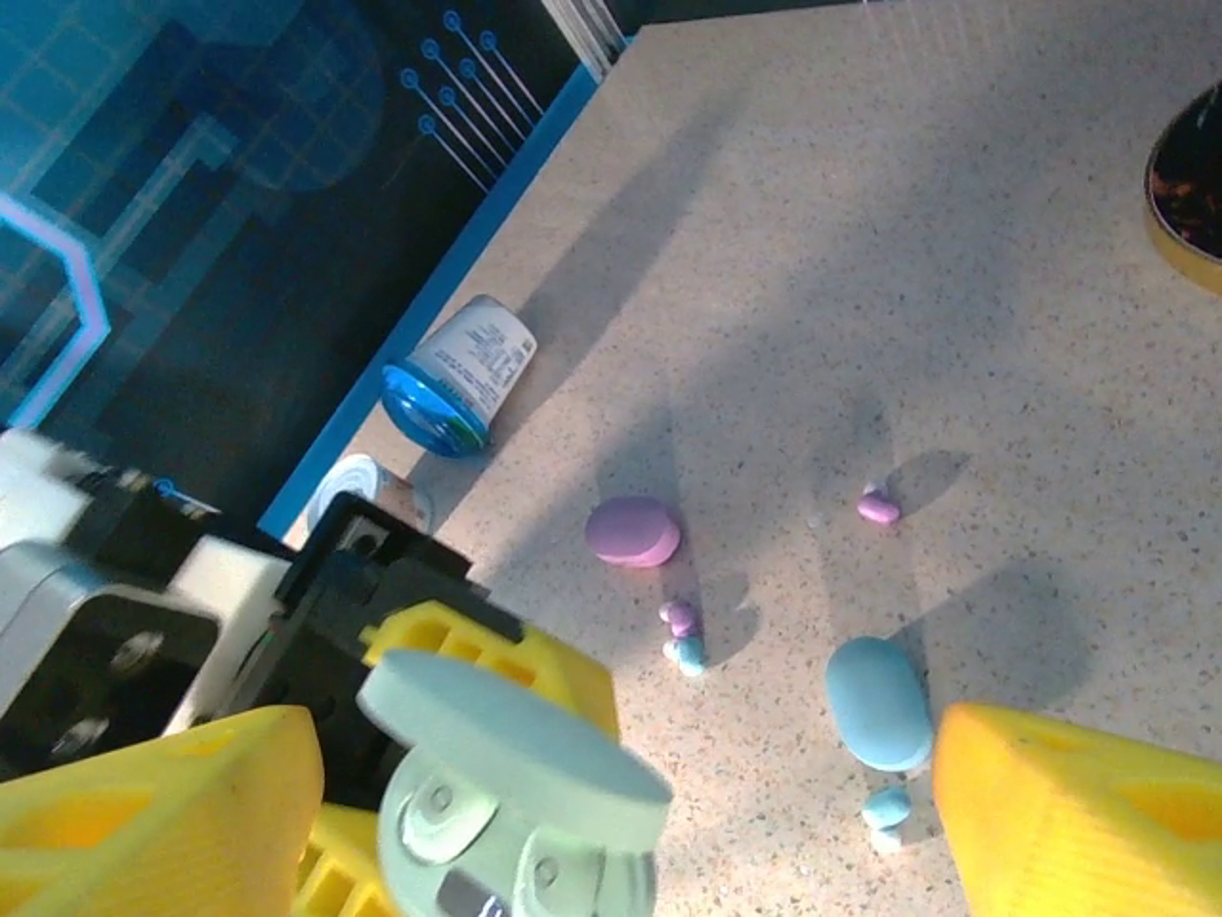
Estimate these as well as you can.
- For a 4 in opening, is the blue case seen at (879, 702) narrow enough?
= Yes.
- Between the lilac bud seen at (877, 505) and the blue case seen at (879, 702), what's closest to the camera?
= blue case
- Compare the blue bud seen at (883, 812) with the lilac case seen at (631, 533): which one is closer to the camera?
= blue bud
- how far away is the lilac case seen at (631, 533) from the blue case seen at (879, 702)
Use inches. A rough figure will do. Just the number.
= 7
